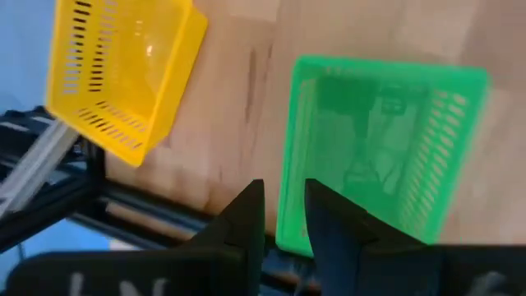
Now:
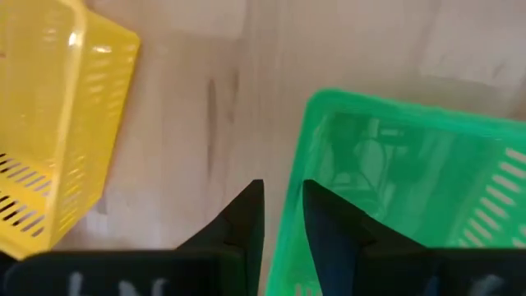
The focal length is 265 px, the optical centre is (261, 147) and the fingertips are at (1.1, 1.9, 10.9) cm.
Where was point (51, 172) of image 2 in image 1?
[147, 118]
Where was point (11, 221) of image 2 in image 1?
[119, 139]
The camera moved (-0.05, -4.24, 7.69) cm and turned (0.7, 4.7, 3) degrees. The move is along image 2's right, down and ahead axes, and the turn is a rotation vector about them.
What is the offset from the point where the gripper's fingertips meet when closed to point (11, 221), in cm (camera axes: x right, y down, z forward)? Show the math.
Match in image 1: (119, 139)
Lens distortion: small
Without the rotation = (119, 139) rotated by (-0.7, -4.7, -3) degrees = (90, 150)
Shift in x = 90 - 11 = 79 px
Pixels from centre = 90 - 261 = -171 px
Depth = (focal length × move right - pixels from centre × move ahead) / shift = (265 × (-0.05) - (-171) × 7.69) / 79 = (-13.25 - (-1314.99)) / 79 = 1301.74 / 79 = 16.5 cm
Right of the camera ≈ -15.8 cm
Down from the camera ≈ 4.7 cm
Offset = (right, down, depth) - fingertips = (-15.8, 4.7, 16.5) - (1.1, 1.9, 10.9) = (-16.9, 2.8, 5.6) cm
Between the fingers? no
